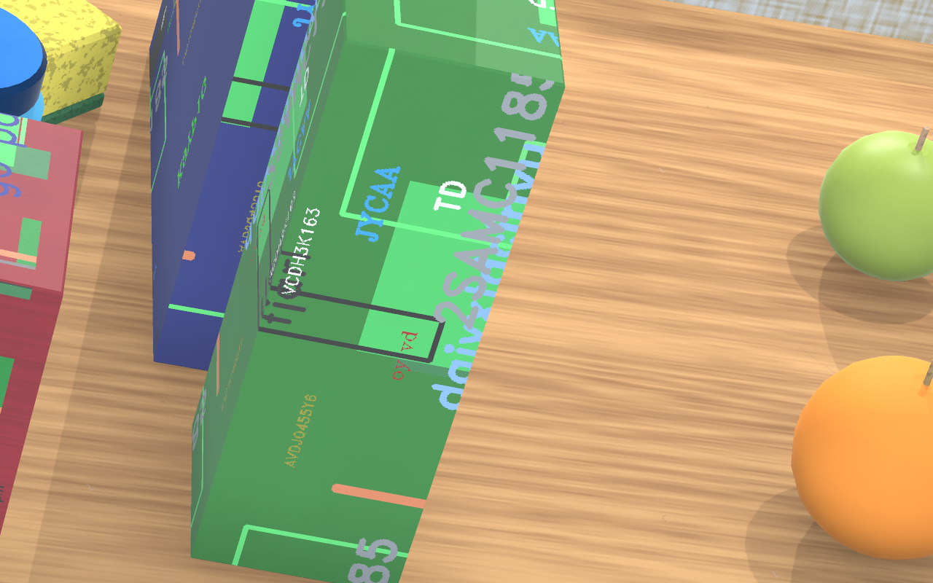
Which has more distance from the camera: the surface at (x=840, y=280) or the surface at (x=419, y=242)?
The surface at (x=840, y=280)
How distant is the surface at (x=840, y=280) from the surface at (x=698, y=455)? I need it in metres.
0.15 meters
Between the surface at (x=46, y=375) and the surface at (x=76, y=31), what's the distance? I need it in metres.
0.17 meters
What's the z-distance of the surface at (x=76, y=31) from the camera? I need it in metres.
1.56 meters
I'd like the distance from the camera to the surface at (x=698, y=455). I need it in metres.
1.51 meters
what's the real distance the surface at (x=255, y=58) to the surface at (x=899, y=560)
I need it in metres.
0.30 meters
